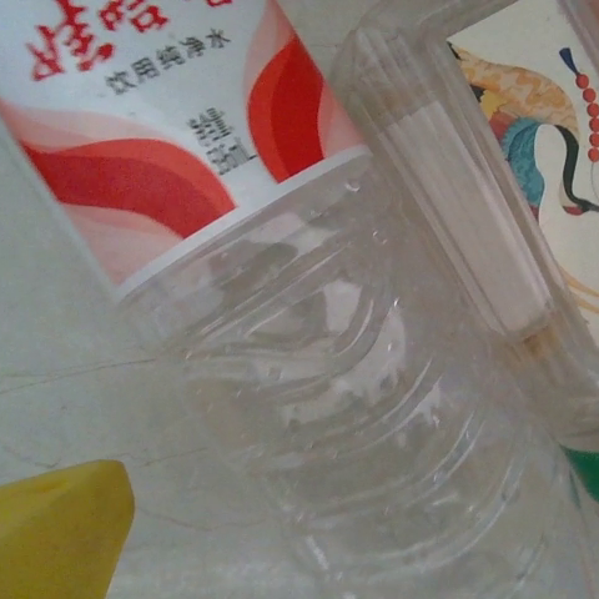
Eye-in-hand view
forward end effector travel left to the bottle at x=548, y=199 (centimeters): 3.0
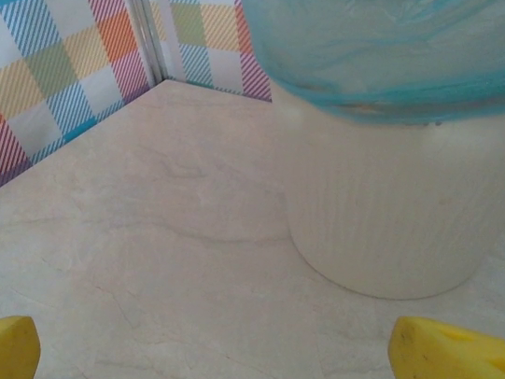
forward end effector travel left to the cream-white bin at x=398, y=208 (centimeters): 18.5
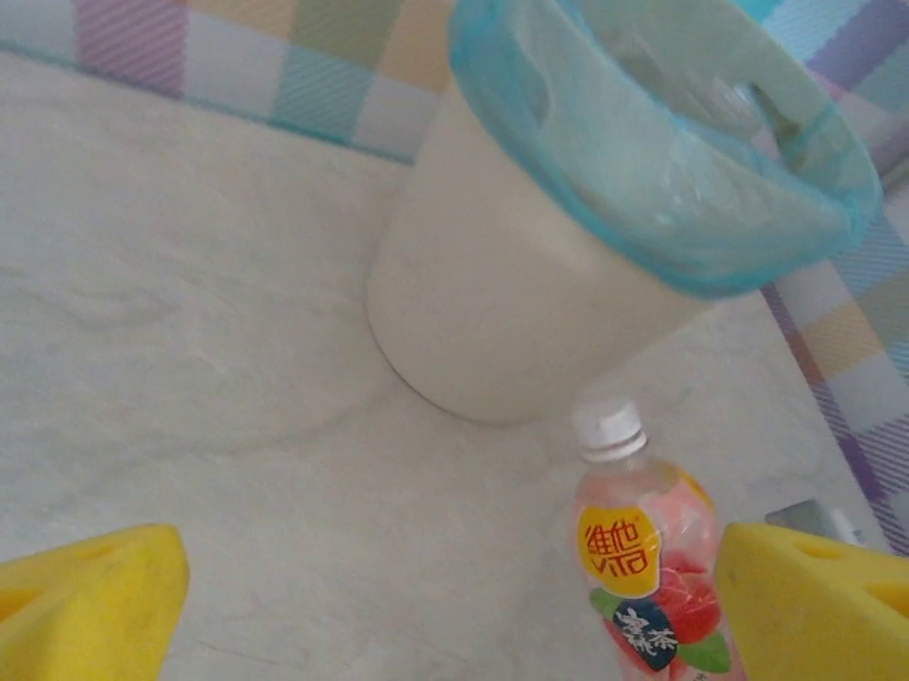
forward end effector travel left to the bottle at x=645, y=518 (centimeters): 11.6
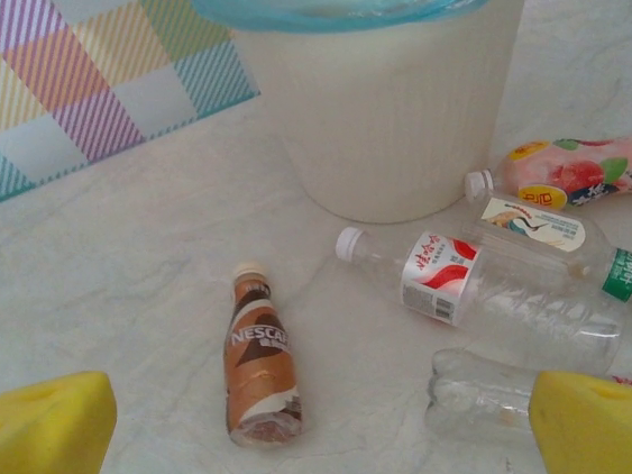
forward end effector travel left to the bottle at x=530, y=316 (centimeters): 19.7
